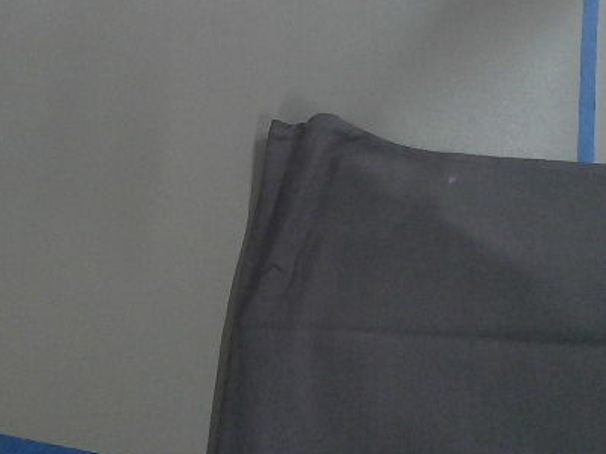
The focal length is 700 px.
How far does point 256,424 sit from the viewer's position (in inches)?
12.99

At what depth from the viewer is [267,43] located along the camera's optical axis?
0.38 meters

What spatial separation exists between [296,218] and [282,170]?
0.088ft

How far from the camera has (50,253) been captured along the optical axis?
1.079 feet

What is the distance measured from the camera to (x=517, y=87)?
16.23 inches

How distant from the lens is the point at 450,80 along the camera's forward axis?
404 mm

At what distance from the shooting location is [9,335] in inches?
12.43

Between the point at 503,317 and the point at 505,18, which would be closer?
the point at 503,317

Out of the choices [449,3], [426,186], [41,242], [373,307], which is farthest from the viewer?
[449,3]

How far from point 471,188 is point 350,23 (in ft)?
0.38

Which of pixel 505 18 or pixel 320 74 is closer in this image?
pixel 320 74

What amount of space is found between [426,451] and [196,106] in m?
0.20

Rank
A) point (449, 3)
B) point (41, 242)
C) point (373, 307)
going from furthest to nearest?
point (449, 3)
point (373, 307)
point (41, 242)

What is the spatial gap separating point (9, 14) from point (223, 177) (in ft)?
0.47

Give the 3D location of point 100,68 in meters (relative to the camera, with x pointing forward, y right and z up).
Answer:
(0.359, -0.106, 0.083)

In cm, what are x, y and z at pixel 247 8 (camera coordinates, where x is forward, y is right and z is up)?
(38.7, -3.1, 12.2)

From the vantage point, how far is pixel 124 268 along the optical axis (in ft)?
1.10

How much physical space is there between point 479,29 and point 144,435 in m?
0.29

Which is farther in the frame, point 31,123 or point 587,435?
point 587,435

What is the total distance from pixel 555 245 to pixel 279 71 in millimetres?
175

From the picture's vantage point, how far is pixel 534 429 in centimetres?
36.0

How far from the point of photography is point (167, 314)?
334 mm

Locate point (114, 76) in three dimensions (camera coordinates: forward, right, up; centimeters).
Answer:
(35.9, -9.9, 7.9)
